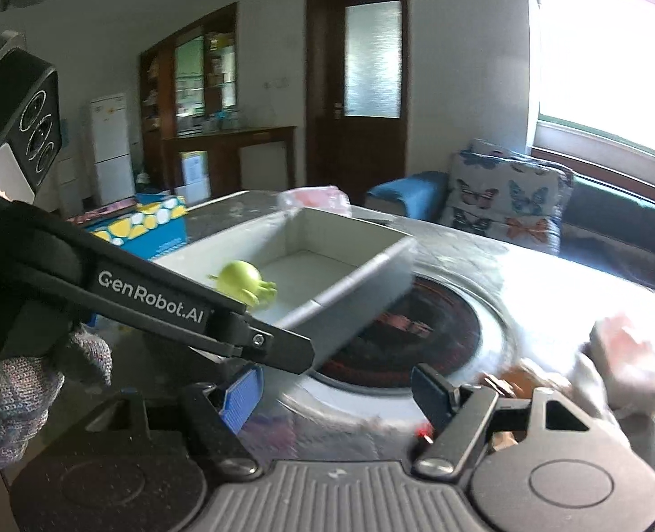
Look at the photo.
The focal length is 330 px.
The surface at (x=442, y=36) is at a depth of 64 in.
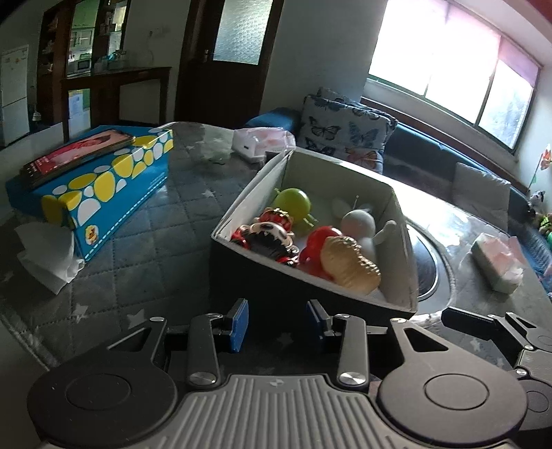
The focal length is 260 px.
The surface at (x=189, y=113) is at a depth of 87 in.
